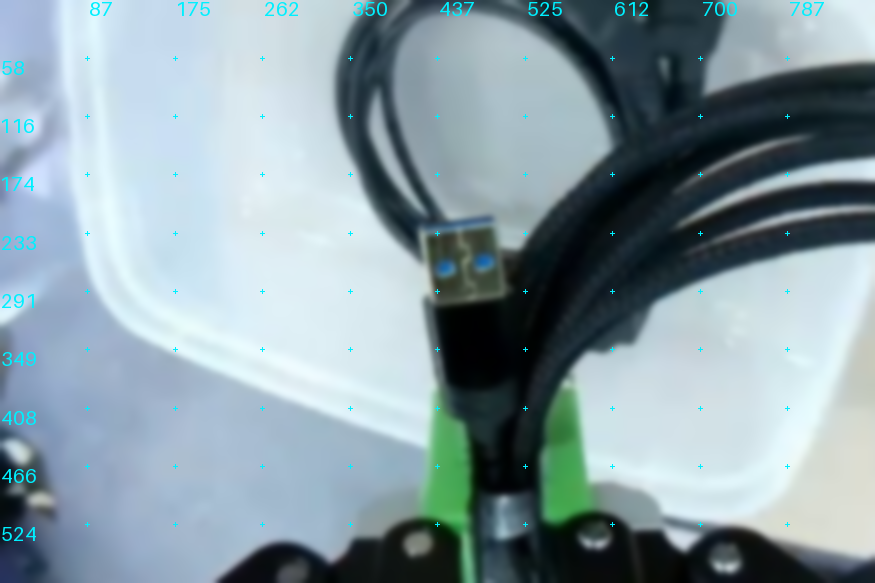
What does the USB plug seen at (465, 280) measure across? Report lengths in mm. Approximately 11 millimeters
